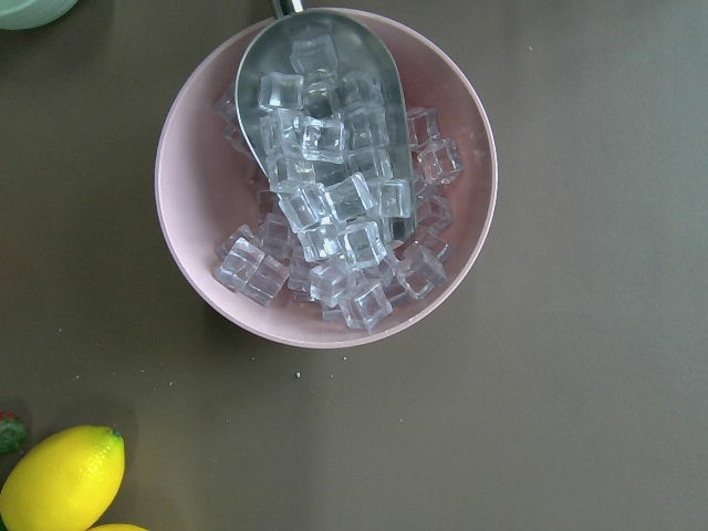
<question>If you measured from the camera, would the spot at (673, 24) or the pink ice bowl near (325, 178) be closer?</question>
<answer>the pink ice bowl near (325, 178)</answer>
